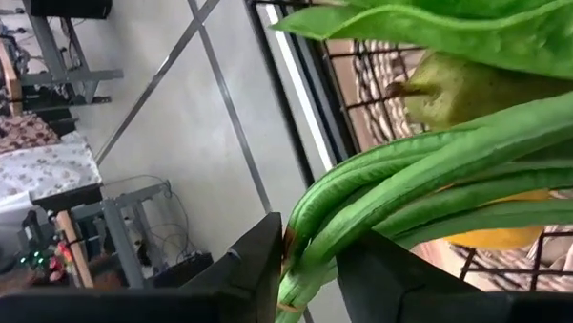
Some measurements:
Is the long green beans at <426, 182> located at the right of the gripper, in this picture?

yes

